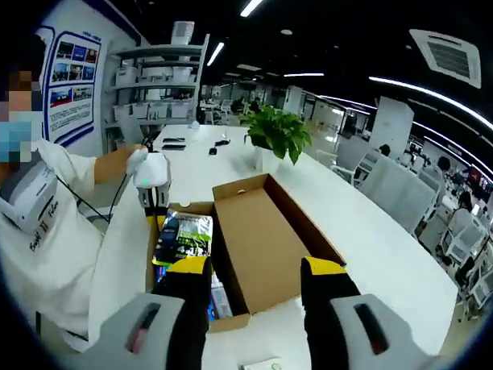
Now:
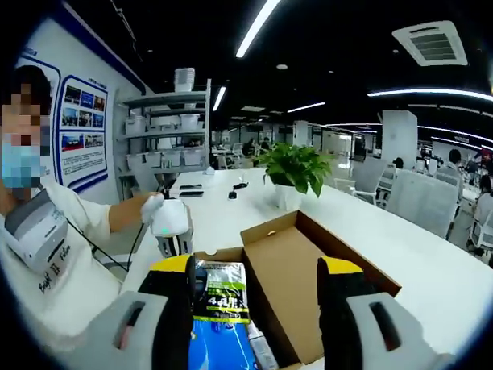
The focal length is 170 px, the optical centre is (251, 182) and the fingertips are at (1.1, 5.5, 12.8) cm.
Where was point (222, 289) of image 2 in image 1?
[190, 239]
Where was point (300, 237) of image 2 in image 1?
[267, 199]
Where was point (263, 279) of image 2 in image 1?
[226, 233]
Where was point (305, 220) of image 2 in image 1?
[273, 184]
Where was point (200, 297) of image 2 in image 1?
[170, 246]
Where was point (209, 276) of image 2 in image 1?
[181, 227]
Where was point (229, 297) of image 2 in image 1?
[196, 247]
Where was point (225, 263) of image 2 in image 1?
[196, 216]
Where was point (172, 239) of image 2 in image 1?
[151, 190]
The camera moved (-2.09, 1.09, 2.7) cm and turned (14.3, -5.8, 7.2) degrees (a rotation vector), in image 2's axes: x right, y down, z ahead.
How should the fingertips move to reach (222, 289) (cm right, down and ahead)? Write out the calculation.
Match in image 1: (190, 239)
Lens distortion: too large to triangulate
Depth ≈ 27.7 cm
Right of the camera ≈ -5.7 cm
Down from the camera ≈ 20.7 cm
From the fingertips = (right, down, depth) - fingertips = (-5.7, 20.7, 27.7) - (1.1, 5.5, 12.8) = (-6.8, 15.2, 14.9) cm
Would closing now pinch that exact spot? no
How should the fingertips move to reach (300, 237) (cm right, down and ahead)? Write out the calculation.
Match in image 1: (267, 199)
Lens distortion: small
With the camera's turn undone = (267, 199) rotated by (-14.3, 5.8, -7.2) degrees = (291, 241)
Shift in x = 291 - 300 = -9 px, too small to triangulate
Depth ≈ 35.7 cm
Right of the camera ≈ 11.1 cm
Down from the camera ≈ 12.4 cm
From the fingertips = (right, down, depth) - fingertips = (11.1, 12.4, 35.7) - (1.1, 5.5, 12.8) = (10.0, 6.9, 22.9) cm
Would closing now pinch that exact spot? no
